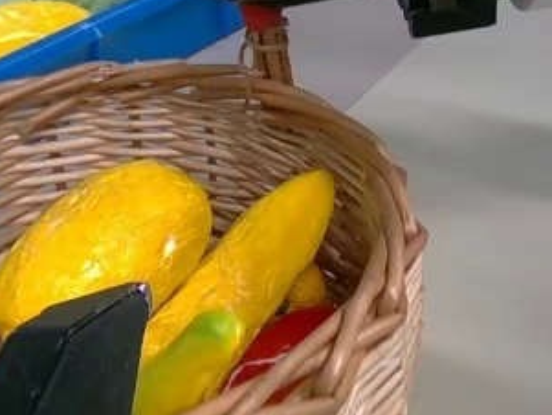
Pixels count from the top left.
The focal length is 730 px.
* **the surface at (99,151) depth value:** 311 millimetres
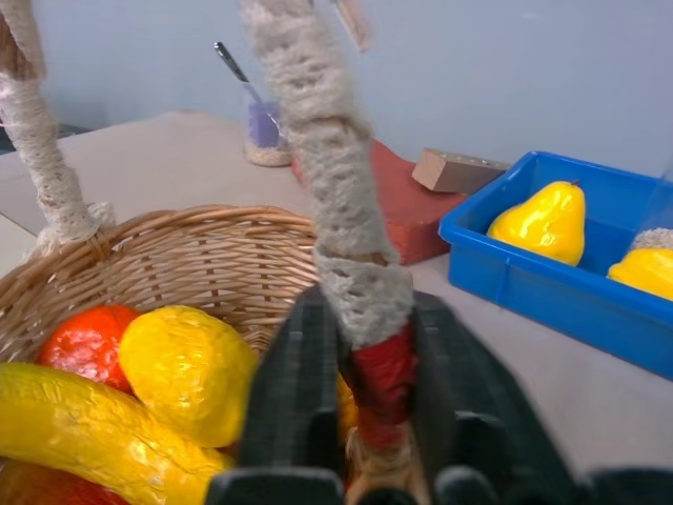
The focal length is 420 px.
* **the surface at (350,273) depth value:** 73 millimetres
